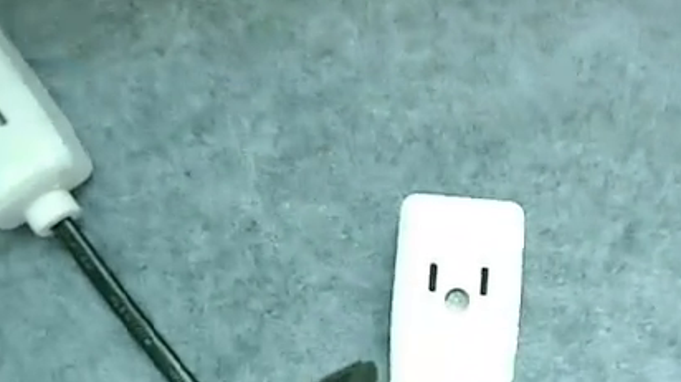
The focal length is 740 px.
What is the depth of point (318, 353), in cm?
19.1
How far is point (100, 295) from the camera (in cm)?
18.9
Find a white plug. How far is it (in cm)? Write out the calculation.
Pixel: (460, 248)
Opposite edges: (392, 313), (518, 323)
Apparent size = √((518 - 392)² + (323 - 313)²) = 126 px
Real size ≈ 3.0 cm
Distance from the camera = focal length × real size / apparent size = 740 × 3.0 / 126 = 17.6 cm
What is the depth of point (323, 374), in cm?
19.0
